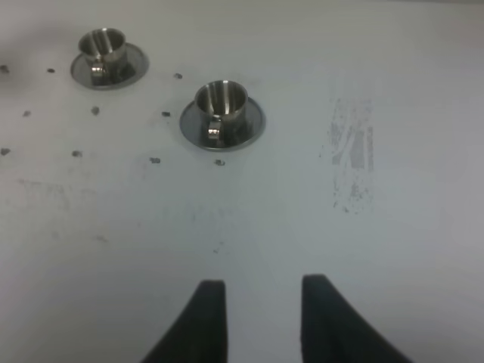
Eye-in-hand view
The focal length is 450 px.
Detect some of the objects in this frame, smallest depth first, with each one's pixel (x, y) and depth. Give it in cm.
metal saucer: [191, 127]; 51.3 cm
metal cup: [221, 104]; 51.5 cm
metal cup: [103, 50]; 58.5 cm
metal saucer: [138, 66]; 59.6 cm

